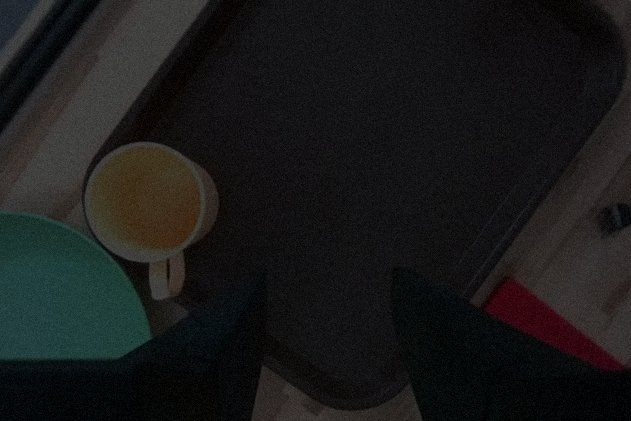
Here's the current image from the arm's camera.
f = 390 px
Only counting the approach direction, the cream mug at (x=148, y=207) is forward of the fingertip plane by 0.241 m.
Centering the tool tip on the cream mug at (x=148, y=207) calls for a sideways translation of 0.149 m left.
